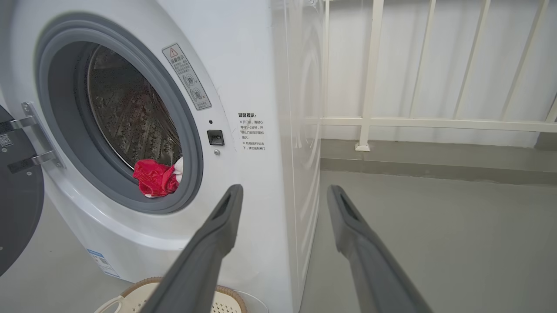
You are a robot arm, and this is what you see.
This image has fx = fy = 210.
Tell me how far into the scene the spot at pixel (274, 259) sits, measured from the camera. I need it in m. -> 0.342 m
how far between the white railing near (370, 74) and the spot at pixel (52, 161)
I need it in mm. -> 1074 mm
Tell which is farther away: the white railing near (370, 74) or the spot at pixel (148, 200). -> the white railing near (370, 74)
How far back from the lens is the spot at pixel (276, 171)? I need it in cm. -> 26.6 cm
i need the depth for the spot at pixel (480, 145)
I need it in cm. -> 100.9 cm
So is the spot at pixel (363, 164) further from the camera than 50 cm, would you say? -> yes
